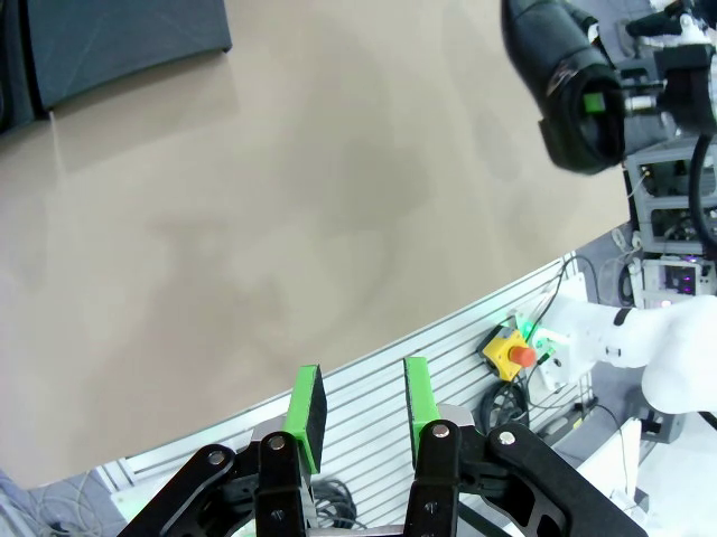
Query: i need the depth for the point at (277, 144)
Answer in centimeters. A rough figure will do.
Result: 46 centimeters
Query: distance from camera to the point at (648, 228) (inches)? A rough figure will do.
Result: 79 inches
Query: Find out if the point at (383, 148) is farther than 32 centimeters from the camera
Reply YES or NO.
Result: YES
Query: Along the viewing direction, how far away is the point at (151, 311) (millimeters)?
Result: 414 millimeters
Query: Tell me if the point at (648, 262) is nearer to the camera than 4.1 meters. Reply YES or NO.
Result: YES
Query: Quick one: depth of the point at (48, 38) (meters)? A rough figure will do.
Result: 0.27 meters
